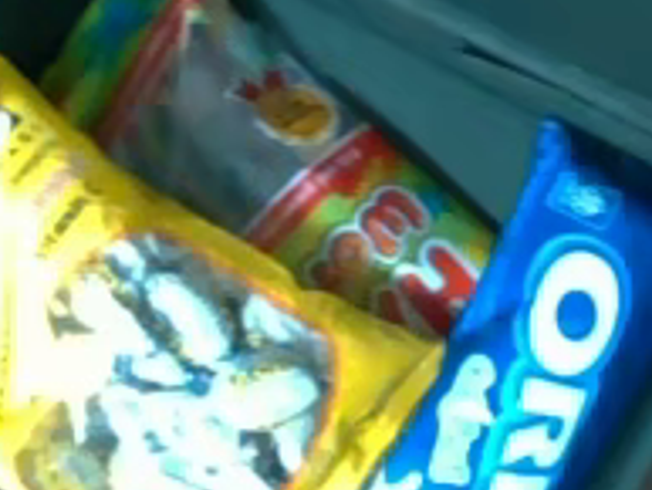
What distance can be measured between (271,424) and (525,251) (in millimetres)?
75

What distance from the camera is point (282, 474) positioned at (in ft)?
0.914

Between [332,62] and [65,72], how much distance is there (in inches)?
3.09

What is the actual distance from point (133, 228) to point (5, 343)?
0.047 m

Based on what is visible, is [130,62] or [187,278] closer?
[187,278]

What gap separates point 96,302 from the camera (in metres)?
0.276

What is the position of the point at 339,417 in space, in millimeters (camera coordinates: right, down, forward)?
(4, 42, 280)

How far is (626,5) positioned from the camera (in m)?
0.236

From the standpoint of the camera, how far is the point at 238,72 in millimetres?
316

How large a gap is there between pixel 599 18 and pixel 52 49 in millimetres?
157

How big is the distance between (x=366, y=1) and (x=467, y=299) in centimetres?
8.4

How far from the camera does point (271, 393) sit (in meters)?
0.276

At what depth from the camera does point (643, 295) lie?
26.7cm

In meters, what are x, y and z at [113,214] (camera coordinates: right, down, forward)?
(-0.053, -0.008, 0.274)

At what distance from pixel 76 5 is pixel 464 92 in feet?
0.376

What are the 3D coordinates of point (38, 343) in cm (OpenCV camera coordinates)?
(-7.3, 2.4, 28.5)

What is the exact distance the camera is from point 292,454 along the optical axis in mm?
278

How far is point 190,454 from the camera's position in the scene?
28.0cm

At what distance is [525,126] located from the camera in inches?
12.20

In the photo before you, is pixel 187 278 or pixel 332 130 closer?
pixel 187 278
